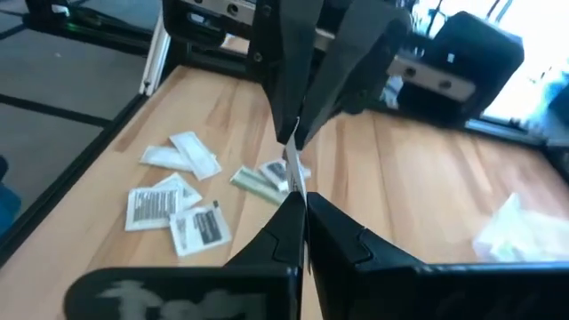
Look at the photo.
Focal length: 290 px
A gripper closing on the long pale strip packet @ [196, 154] needs an opening of about 33 millimeters.
A string stretched from the white printed packet @ [155, 203] to the long pale strip packet @ [196, 154] would measure 91 millimeters.
In the depth comparison of the long pale strip packet @ [196, 154] and the white printed packet @ [155, 203], the closer one is the white printed packet.
